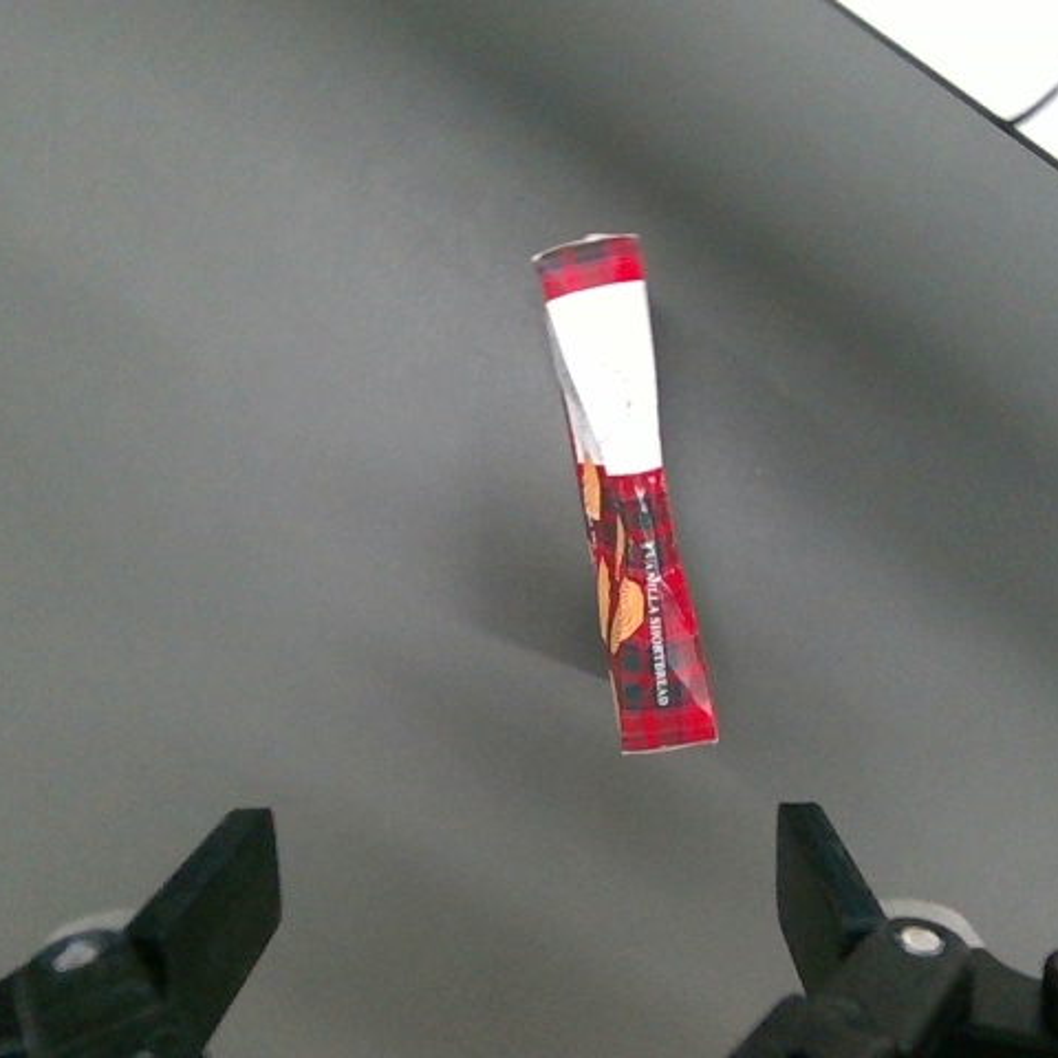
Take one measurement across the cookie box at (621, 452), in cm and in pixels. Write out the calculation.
Real size ≈ 21.4 cm
Edges: (584, 240), (674, 747)
Size in pixels = sqrt((674 - 584)^2 + (747 - 240)^2) = 515 px
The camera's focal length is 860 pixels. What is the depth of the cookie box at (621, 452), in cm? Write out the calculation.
Distance = focal length * real size / size in pixels = 860 * 21.4 / 515 = 35.7 cm
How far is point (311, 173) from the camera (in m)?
0.429
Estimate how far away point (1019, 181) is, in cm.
42.1
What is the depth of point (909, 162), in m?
0.421
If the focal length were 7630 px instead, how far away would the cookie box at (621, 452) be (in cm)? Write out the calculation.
Distance = focal length * real size / size in pixels = 7630 * 21.4 / 515 = 317.1 cm
